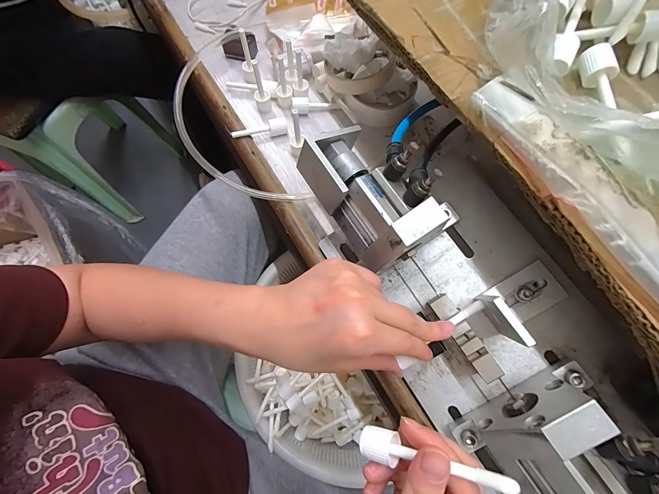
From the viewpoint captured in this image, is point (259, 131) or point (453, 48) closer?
point (453, 48)

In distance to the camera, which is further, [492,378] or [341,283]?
[492,378]

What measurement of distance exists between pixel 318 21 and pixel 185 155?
3.101ft

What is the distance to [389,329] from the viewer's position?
0.612ft

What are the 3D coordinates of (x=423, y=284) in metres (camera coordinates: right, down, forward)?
(0.086, 0.035, 0.272)

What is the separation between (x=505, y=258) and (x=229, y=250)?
0.321 metres

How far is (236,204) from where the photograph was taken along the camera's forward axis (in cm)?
40.6

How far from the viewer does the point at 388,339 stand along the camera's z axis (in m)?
0.183

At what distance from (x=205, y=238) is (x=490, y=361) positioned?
34.3cm

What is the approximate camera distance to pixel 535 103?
19.1 centimetres

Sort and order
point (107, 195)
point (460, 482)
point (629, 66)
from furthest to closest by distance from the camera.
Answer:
1. point (107, 195)
2. point (629, 66)
3. point (460, 482)

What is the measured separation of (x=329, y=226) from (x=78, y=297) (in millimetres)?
232

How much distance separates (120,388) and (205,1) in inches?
20.26

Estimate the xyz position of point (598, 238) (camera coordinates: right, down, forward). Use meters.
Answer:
(0.149, -0.005, 0.164)

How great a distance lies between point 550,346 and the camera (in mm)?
240

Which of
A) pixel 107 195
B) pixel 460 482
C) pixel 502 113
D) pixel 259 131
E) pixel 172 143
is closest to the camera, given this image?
pixel 460 482

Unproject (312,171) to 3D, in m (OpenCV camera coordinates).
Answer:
(-0.015, -0.067, 0.262)

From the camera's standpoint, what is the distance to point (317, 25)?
0.359 metres

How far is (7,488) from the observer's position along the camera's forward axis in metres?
0.172

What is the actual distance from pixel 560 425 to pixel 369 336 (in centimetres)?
12.6

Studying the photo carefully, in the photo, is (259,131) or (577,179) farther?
(259,131)

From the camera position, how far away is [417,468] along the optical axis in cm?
15.4

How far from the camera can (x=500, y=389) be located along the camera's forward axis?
24.5 cm
